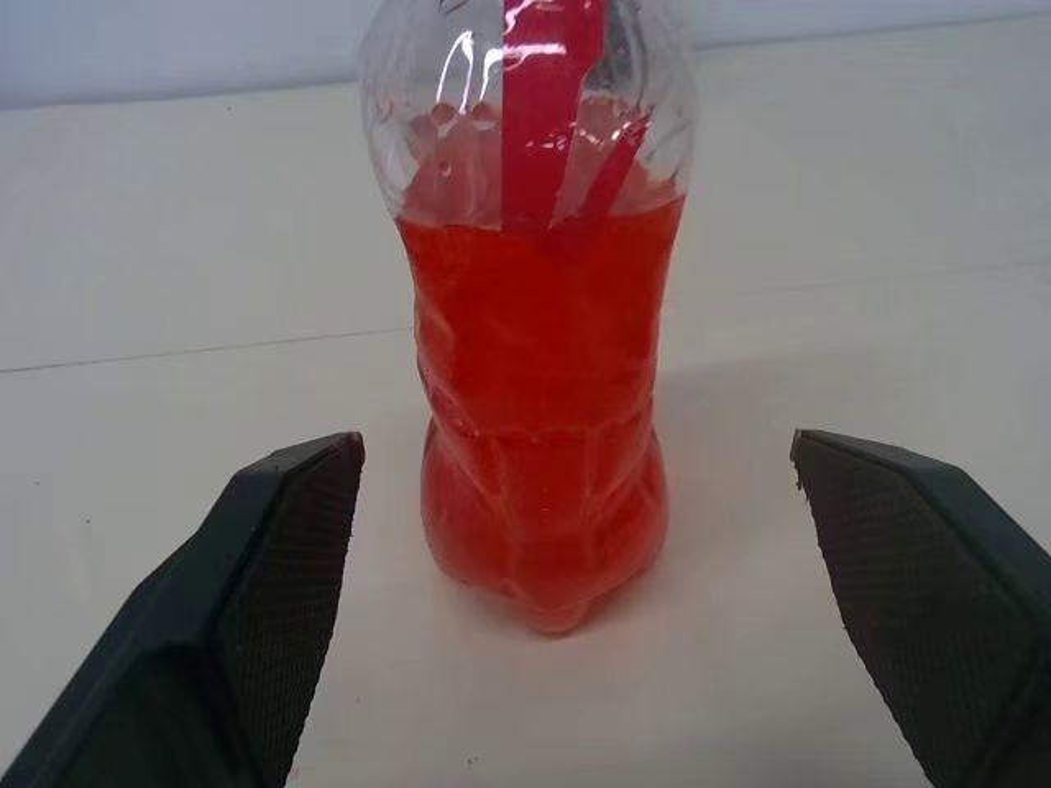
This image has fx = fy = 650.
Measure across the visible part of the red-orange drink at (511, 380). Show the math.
Physical size ≈ 4.3 cm
Endpoints: (422, 377), (650, 387)
Size in pixels = √((650 − 422)² + (387 − 377)²) = 228 px
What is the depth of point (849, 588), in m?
0.09
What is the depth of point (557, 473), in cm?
12.1
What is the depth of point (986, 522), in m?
0.07
